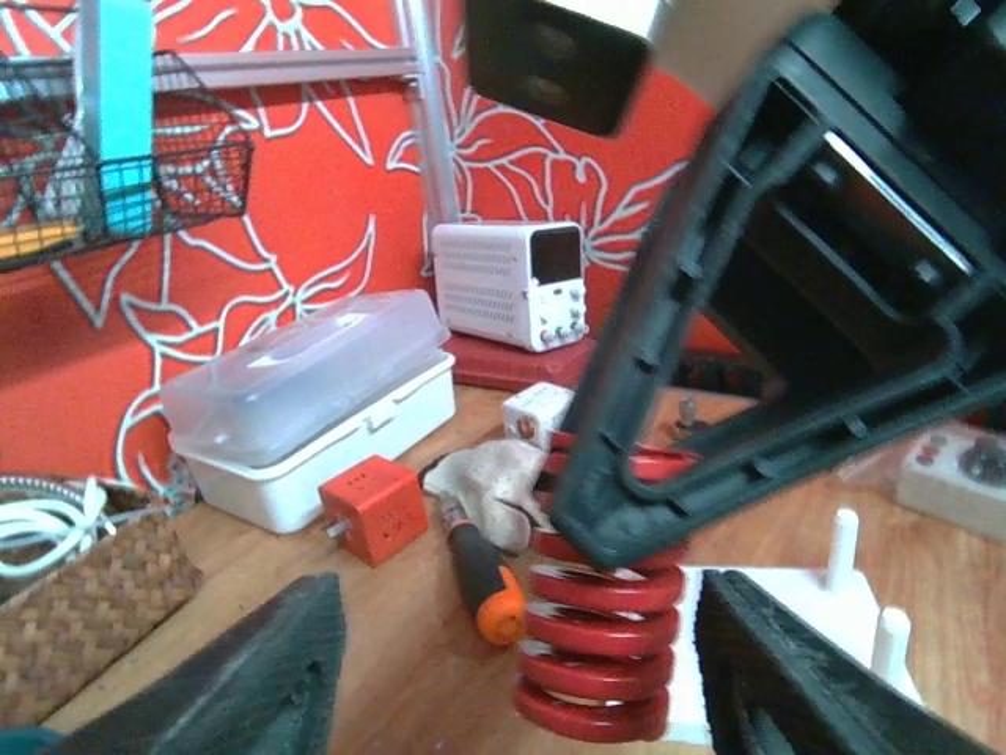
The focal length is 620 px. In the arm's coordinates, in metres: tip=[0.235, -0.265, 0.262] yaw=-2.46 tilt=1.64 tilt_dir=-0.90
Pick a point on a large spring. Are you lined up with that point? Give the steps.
Large spring: at (602, 629)
Spot straight below the gripper: (534, 690)
Error right in the picture ≈ 0.013 m
Error up in the picture ≈ 0.003 m
Picture right, in the arm's axes = (cos(yaw), sin(yaw)) = (cos(-2.46), sin(-2.46)) = (-0.777, -0.630)
Picture up, in the arm's axes = (-sin(yaw), cos(yaw)) = (0.630, -0.777)
Move = error right × picture right + error up × picture up = 0.013 × (-0.777, -0.630) + 0.003 × (0.630, -0.777) = (-0.008, -0.011) m
New position = tip + move = (0.235, -0.265) + (-0.008, -0.011) = (0.227, -0.276) m
Length of the move = √((-0.008)² + (-0.011)²) = 0.014 m
Lined up (within 0.02 m)? 0.014 < 0.02, so yes
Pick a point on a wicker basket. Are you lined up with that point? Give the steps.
Wicker basket: at (85, 614)
Spot straight below the gripper: (534, 690)
Error right in the picture ≈ -0.311 m
Error up in the picture ≈ 0.233 m
Picture right, in the arm's axes = (cos(yaw), sin(yaw)) = (cos(-2.46), sin(-2.46)) = (-0.777, -0.630)
Picture up, in the arm's axes = (-sin(yaw), cos(yaw)) = (0.630, -0.777)
Move = error right × picture right + error up × picture up = -0.311 × (-0.777, -0.630) + 0.233 × (0.630, -0.777) = (0.388, 0.015) m
New position = tip + move = (0.235, -0.265) + (0.388, 0.015) = (0.623, -0.250) m
Length of the move = √(0.388² + 0.015²) = 0.388 m
Lined up (within 0.02 m)? 0.388 ≥ 0.02, so no
